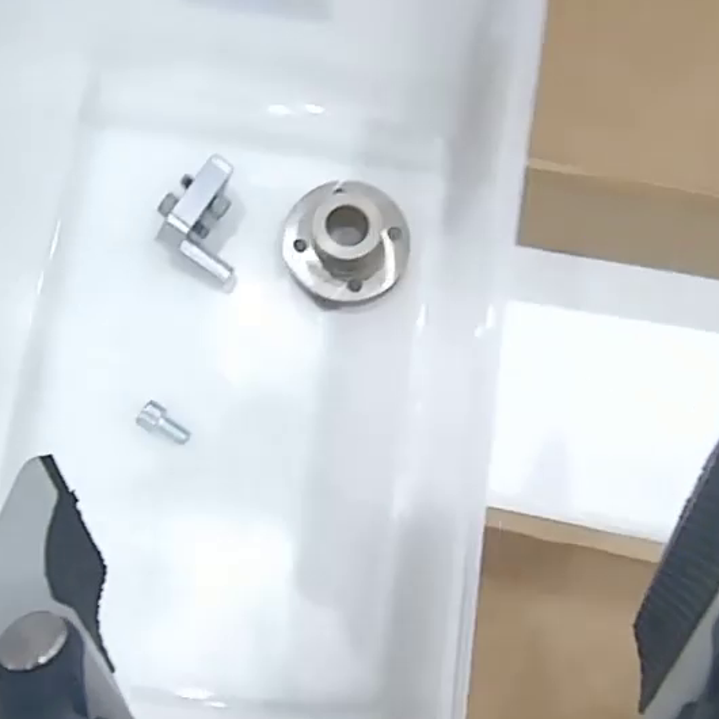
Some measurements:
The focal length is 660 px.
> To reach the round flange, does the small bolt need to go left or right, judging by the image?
Right.
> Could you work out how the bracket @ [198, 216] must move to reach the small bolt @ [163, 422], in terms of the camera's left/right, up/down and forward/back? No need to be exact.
Left by 1 cm, down by 9 cm, back by 1 cm.
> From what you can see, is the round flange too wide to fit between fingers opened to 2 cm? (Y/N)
Y.
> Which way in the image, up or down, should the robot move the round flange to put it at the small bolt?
Down.
